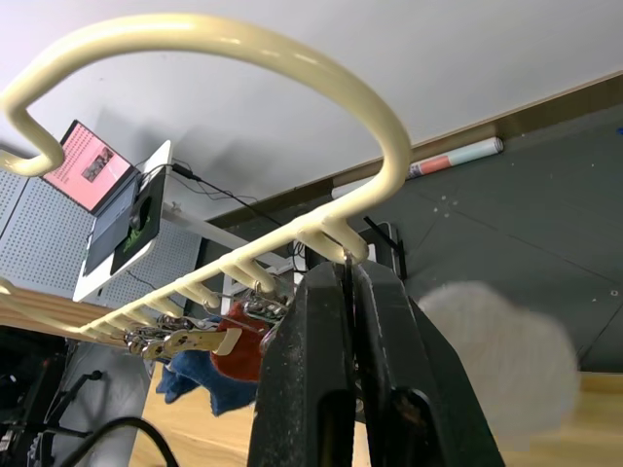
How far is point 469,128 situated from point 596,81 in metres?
0.294

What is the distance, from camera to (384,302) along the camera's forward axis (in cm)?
7.5

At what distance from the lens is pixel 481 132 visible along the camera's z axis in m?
1.067

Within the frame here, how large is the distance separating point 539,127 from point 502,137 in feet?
0.304

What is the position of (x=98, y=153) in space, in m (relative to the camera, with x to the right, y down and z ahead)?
(-0.640, -0.236, 1.125)

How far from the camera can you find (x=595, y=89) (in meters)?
0.886

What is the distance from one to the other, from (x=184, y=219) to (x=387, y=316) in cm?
114.7

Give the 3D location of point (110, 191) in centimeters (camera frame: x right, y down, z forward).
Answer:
(-65.3, -13.2, 121.9)

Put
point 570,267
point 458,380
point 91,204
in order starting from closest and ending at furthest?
1. point 458,380
2. point 570,267
3. point 91,204

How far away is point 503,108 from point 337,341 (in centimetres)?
110.5

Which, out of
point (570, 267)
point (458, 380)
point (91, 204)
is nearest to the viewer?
point (458, 380)

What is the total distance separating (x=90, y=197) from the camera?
49.19 inches

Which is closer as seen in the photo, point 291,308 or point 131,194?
point 291,308

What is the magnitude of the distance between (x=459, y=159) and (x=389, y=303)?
115.3 centimetres

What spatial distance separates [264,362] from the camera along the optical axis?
0.069m

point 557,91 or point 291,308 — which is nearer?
point 291,308

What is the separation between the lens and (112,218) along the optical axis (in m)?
1.183

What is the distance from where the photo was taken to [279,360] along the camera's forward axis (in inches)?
2.64

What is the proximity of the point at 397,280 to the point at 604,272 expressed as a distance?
97.4 centimetres

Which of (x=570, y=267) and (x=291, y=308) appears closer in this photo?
(x=291, y=308)

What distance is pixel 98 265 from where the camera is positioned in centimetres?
113.3

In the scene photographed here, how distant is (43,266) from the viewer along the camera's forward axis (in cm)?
140.4

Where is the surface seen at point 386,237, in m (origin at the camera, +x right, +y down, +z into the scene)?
(0.209, 0.016, 1.080)
